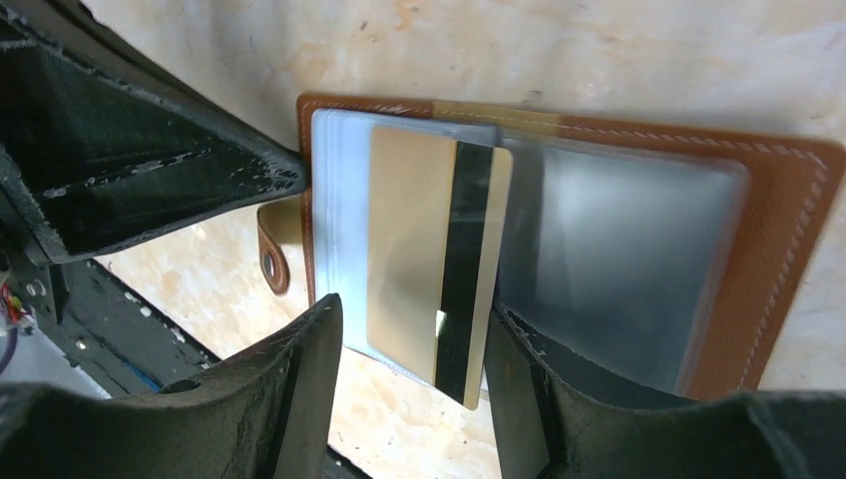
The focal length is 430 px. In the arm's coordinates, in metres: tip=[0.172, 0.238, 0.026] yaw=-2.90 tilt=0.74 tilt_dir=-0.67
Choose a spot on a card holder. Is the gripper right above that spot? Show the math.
Card holder: pixel (791, 164)
Spot straight below the gripper: (411, 301)
Error right in the picture ≈ 0.096 m
Error up in the picture ≈ 0.052 m
Picture right, in the arm's axes = (cos(yaw), sin(yaw)) = (cos(-2.90), sin(-2.90)) = (-0.971, -0.239)
Picture up, in the arm's axes = (-sin(yaw), cos(yaw)) = (0.239, -0.971)
Move = error right * picture right + error up * picture up = 0.096 * (-0.971, -0.239) + 0.052 * (0.239, -0.971) = (-0.081, -0.073) m
New position = tip + move = (0.172, 0.238) + (-0.081, -0.073) = (0.091, 0.165) m
Distance to move = sqrt((-0.081)^2 + (-0.073)^2) = 0.109 m
Lined up (within 0.02 m)? 0.109 >= 0.02, so no
